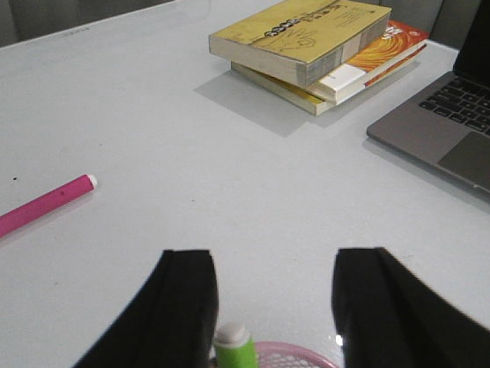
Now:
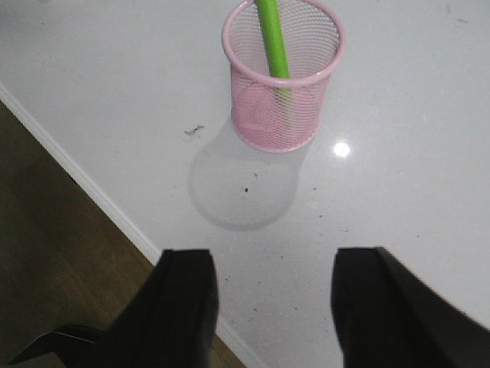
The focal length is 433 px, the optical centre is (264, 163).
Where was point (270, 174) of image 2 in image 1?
out of view
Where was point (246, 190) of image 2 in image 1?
out of view
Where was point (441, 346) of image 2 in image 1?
on the gripper
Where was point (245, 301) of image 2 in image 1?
out of view
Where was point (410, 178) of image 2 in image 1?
out of view
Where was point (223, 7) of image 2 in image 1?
hidden
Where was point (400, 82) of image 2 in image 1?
out of view
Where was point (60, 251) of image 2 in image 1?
out of view
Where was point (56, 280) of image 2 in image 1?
out of view
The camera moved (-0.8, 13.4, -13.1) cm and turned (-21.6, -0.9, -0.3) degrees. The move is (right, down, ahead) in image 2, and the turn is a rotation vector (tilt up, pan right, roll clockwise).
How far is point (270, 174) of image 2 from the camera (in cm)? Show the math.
Same point in image 1: out of view, so can't triangulate
Depth ≈ 36.8 cm
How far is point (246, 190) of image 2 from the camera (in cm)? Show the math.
Same point in image 1: out of view, so can't triangulate
Depth ≈ 36.0 cm
